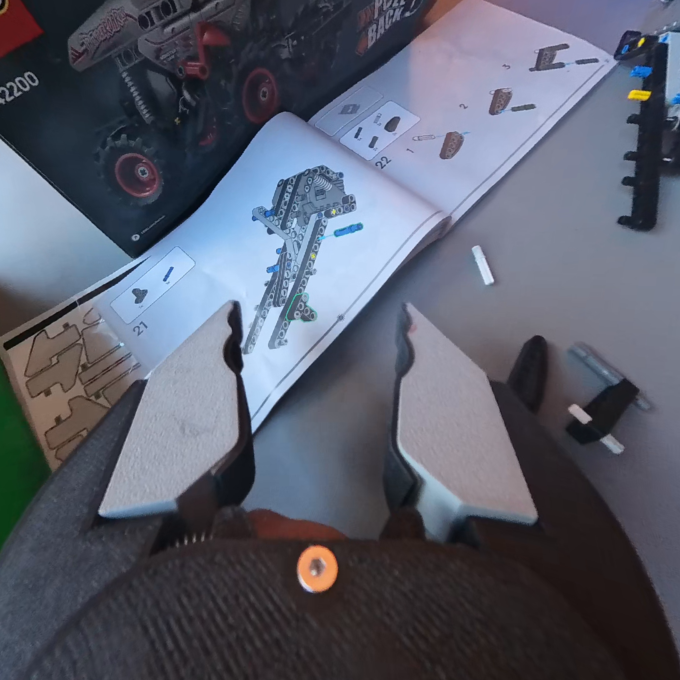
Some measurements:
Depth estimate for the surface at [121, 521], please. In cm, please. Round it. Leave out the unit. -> 6
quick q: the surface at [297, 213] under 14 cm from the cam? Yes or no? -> no
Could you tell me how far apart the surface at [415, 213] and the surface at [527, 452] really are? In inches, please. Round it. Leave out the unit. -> 5
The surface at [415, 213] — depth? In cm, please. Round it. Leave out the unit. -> 18
